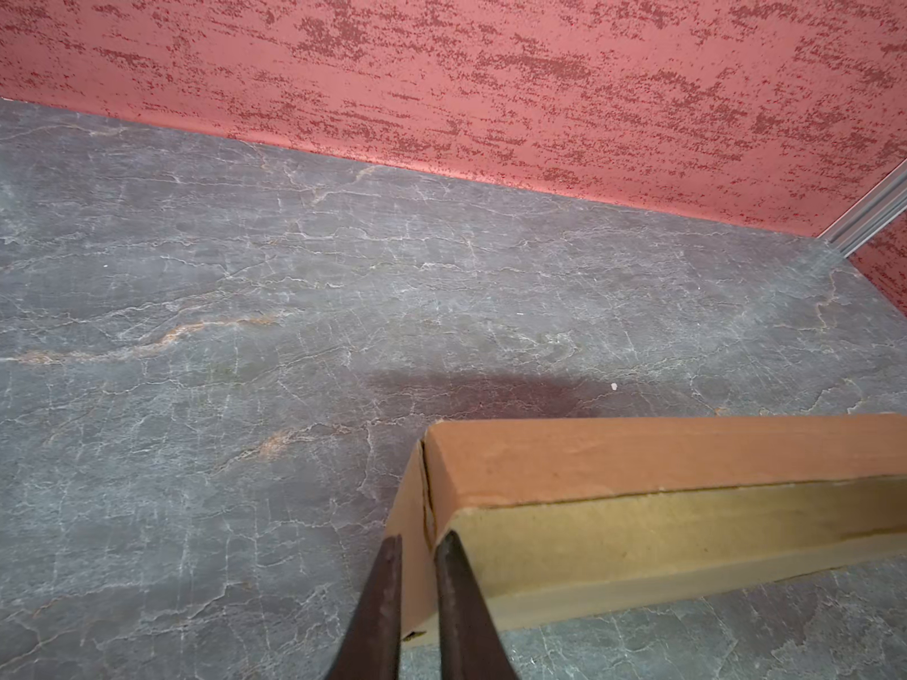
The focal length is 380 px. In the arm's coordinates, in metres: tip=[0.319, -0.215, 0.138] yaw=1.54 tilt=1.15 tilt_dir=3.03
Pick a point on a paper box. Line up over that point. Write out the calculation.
Paper box: pixel (645, 530)
Spot straight below the gripper: (415, 560)
Error right in the image ≈ 0.058 m
Error up in the image ≈ 0.006 m
Image right, in the arm's axes = (cos(yaw), sin(yaw)) = (cos(1.54), sin(1.54)) = (0.031, 1.000)
Image up, in the arm's axes = (-sin(yaw), cos(yaw)) = (-1.000, 0.031)
Move = error right × image right + error up × image up = 0.058 × (0.031, 1.000) + 0.006 × (-1.000, 0.031) = (-0.004, 0.058) m
Goal = tip + move = (0.319, -0.215) + (-0.004, 0.058) = (0.315, -0.157) m
Distance to move = √((-0.004)² + 0.058²) = 0.058 m
Lined up before the move (within 0.02 m)? 0.058 ≥ 0.02, so no
